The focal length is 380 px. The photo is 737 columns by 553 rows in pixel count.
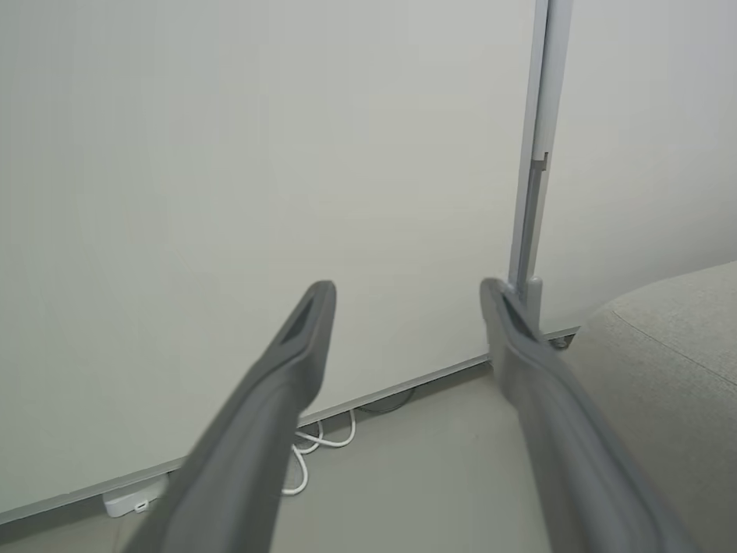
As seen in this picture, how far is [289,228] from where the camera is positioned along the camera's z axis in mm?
568

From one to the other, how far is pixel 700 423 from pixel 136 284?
677 mm

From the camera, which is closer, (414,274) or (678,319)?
(678,319)

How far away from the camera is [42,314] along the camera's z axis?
50.6cm

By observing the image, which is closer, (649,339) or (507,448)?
(649,339)

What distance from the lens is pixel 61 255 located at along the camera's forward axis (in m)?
0.488

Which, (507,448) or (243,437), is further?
(507,448)

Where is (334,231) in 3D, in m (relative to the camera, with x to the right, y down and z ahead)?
(-0.050, -0.069, 0.590)

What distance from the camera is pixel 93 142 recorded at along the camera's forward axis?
455 millimetres

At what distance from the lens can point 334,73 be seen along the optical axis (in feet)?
1.658

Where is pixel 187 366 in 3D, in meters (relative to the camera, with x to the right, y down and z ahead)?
(-0.263, 0.131, 0.596)

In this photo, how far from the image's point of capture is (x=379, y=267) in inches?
25.23

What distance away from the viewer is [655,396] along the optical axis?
392 millimetres

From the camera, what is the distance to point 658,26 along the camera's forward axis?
0.632 meters

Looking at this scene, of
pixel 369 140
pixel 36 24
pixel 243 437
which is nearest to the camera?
pixel 243 437

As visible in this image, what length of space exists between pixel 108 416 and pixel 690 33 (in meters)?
1.240

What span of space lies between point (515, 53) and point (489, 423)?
68.1cm

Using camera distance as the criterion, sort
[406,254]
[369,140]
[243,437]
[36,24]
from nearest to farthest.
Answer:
[243,437]
[36,24]
[369,140]
[406,254]

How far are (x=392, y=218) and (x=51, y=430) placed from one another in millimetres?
564

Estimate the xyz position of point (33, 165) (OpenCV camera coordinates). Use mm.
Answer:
(-366, -122, 445)

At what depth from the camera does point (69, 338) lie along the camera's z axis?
1.728ft

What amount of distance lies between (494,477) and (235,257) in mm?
553

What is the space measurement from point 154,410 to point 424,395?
50.1cm
